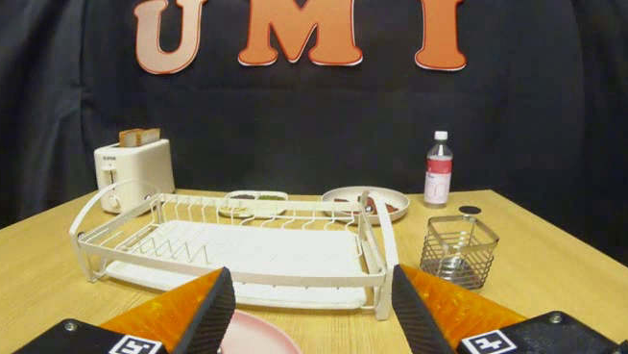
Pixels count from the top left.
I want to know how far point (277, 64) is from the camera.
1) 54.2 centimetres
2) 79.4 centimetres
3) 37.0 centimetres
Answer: 2) 79.4 centimetres
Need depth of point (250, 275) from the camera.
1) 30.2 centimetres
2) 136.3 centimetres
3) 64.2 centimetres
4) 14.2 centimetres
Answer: 1) 30.2 centimetres
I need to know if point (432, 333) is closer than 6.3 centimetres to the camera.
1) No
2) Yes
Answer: 1) No
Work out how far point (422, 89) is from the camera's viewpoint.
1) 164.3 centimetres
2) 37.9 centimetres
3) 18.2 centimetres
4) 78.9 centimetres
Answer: 4) 78.9 centimetres
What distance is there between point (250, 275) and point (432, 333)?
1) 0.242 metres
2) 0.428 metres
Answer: 1) 0.242 metres
